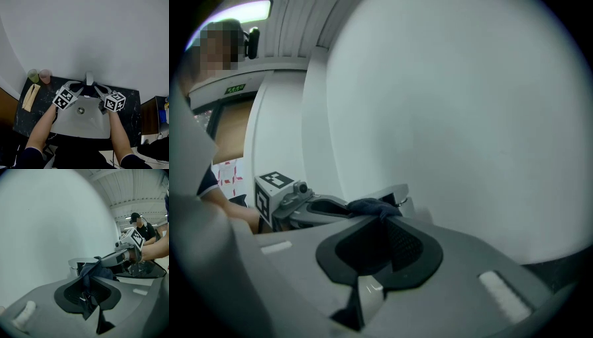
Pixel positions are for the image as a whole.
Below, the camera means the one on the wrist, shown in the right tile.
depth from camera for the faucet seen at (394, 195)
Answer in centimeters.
Looks like 14 centimeters.

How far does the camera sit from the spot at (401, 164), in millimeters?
Roughly 228 millimeters.

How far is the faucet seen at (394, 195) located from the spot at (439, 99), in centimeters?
It comes to 18 centimeters.

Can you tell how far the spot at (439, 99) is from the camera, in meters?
Around 0.14 meters.

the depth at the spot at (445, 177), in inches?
Its depth is about 6 inches.

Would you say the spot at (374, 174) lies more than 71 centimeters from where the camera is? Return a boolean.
False

